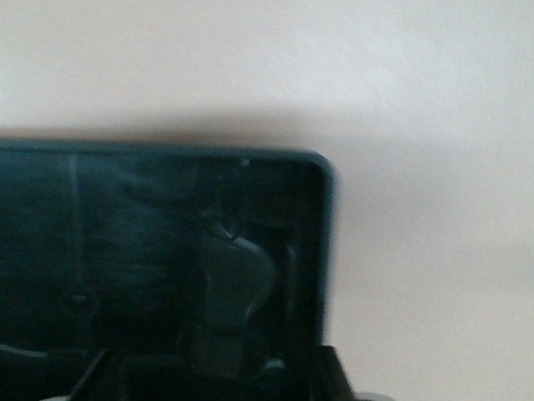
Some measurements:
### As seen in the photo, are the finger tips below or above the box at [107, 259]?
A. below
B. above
A

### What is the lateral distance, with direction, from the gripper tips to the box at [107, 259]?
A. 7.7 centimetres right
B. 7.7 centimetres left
B

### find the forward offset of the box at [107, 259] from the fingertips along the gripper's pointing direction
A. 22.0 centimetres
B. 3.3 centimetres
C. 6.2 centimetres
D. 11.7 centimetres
D

